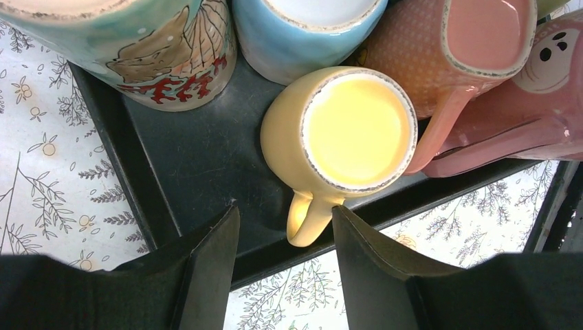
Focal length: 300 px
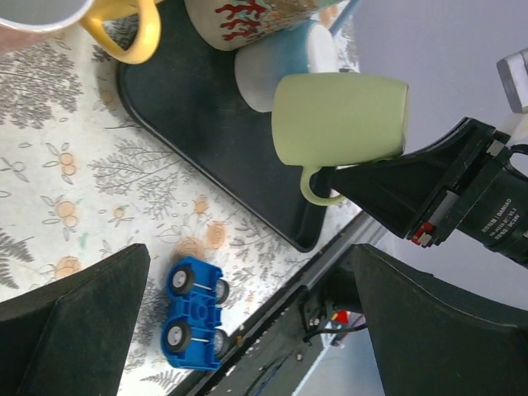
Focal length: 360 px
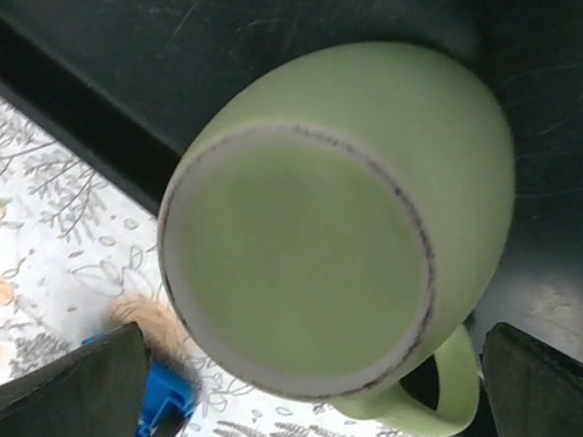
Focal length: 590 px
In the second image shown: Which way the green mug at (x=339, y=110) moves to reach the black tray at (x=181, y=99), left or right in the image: left.
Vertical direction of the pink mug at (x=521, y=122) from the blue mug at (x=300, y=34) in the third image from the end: down
